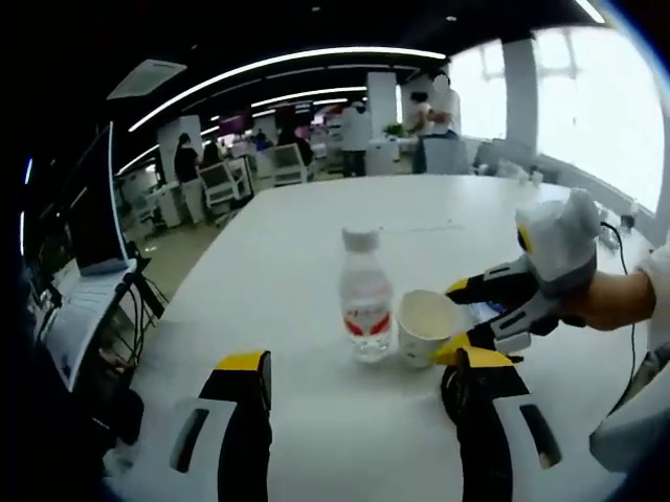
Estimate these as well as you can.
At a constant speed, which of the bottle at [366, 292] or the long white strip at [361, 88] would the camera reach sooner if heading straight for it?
the bottle
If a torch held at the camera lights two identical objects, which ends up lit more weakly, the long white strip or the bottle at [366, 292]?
the long white strip
